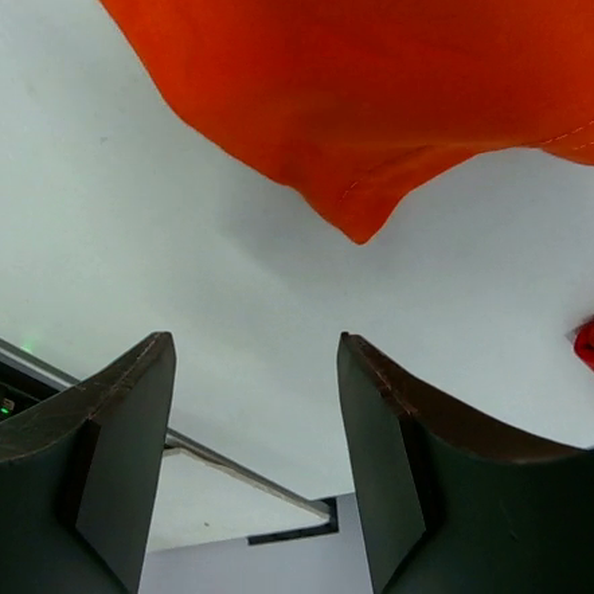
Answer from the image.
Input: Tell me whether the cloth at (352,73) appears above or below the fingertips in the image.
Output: above
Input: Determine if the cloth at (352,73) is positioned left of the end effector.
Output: no
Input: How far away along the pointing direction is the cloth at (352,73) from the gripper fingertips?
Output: roughly 1.5 inches
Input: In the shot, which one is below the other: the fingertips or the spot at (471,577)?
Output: the spot at (471,577)
